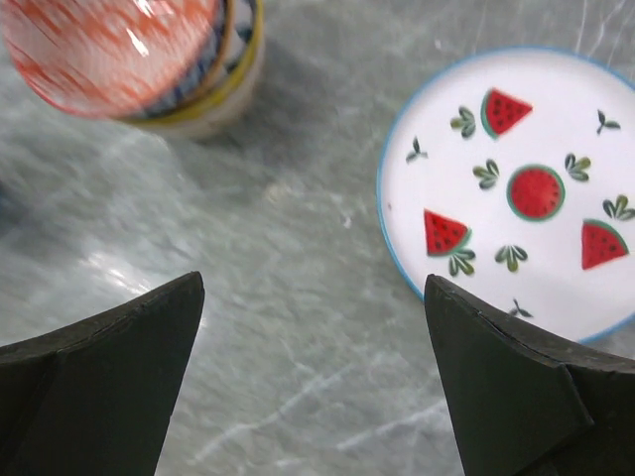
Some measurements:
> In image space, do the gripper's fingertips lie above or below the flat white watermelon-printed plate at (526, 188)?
The gripper's fingertips appear below the flat white watermelon-printed plate at (526, 188) in the photo.
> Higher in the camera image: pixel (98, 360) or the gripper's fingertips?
In the camera image, the gripper's fingertips appear higher than pixel (98, 360).
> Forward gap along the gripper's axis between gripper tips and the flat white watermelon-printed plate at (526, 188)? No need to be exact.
Looks like 12 centimeters.
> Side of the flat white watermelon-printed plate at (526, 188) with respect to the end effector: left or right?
That's right.
